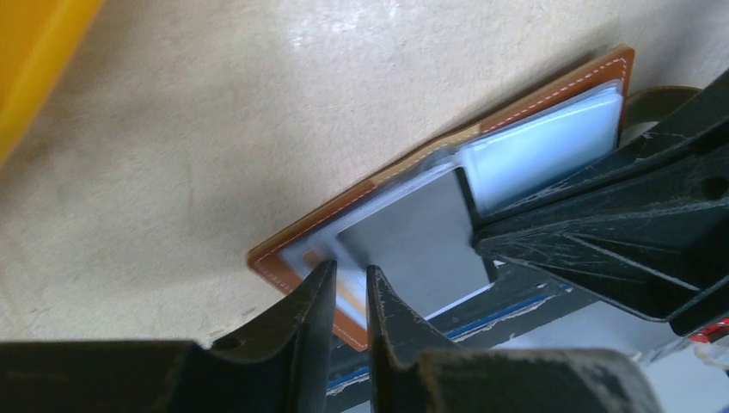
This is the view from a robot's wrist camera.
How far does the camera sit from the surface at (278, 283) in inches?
~5.9 inches
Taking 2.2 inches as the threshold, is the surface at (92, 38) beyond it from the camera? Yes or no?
yes
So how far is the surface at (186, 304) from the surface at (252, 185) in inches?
~2.5 inches
